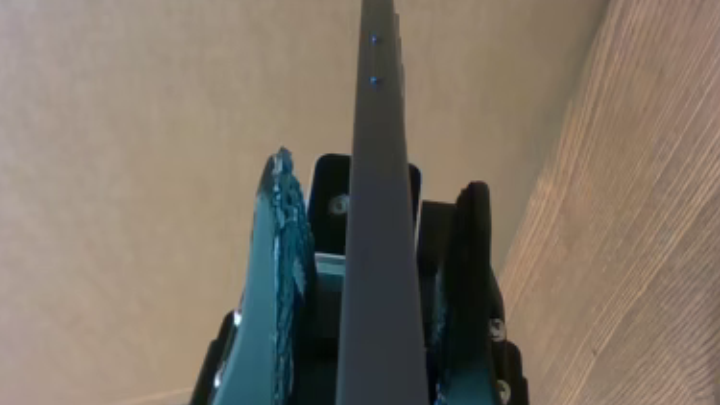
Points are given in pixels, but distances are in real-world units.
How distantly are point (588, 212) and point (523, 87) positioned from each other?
0.12m

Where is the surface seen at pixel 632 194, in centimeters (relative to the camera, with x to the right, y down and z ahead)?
(20.3, -0.6, 45.1)

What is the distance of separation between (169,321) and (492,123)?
1.196 ft

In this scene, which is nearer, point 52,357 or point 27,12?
point 27,12

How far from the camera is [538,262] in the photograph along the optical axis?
605 mm

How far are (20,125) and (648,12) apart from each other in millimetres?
417

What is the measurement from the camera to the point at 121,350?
639 millimetres

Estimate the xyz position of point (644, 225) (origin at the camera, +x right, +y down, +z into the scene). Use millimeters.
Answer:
(209, 17, 443)

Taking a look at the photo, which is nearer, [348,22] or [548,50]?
[348,22]

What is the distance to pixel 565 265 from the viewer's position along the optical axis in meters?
0.56

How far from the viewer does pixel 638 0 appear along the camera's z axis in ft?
1.37

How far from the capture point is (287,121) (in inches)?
18.36

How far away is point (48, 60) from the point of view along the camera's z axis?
1.264 ft

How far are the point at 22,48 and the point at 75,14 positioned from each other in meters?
0.04

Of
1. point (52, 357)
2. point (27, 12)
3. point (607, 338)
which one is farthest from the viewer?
point (52, 357)

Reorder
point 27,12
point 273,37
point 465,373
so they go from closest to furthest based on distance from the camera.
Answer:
point 465,373
point 27,12
point 273,37

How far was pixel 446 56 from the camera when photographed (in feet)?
1.50

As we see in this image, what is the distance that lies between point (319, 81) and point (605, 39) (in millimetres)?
215

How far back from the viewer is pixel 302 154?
0.50 metres

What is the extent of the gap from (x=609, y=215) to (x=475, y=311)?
0.39 metres

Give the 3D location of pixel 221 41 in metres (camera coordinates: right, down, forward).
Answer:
(-0.086, -0.101, 0.405)

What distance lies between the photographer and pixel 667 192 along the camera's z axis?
0.41 m

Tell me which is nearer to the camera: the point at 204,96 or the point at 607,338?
the point at 204,96
